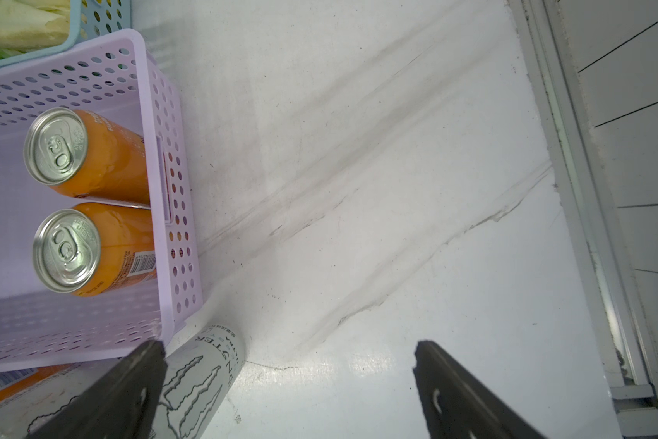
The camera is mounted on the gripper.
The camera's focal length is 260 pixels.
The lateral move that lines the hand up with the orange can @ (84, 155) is 0.150 meters to the left.
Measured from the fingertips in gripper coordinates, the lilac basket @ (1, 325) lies 0.348 meters to the left, 0.170 meters down and 0.154 meters forward.
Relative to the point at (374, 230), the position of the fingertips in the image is lower.
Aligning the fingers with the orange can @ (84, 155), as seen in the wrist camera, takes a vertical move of 0.035 meters up.
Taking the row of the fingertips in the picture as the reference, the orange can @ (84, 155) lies above it.
